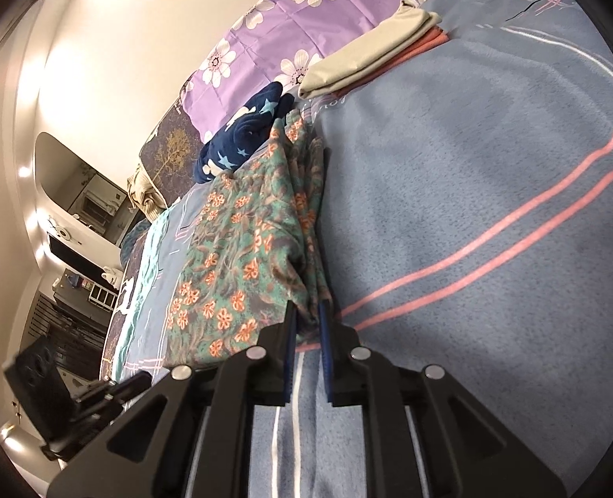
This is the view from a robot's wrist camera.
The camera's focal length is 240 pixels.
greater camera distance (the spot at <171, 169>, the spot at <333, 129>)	The spot at <171, 169>
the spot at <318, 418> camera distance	111 millimetres
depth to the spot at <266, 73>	851 millimetres
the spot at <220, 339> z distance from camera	157 millimetres
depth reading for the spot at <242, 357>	71 millimetres
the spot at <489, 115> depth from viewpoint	104 millimetres
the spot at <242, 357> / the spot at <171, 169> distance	1526 millimetres
